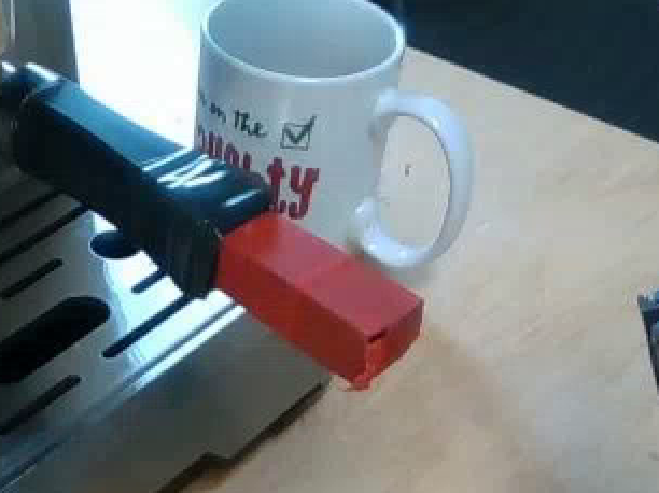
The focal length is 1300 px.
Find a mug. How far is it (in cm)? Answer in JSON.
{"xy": [300, 100], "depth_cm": 49.4}
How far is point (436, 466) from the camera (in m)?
0.474
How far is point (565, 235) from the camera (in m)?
0.586
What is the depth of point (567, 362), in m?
0.520
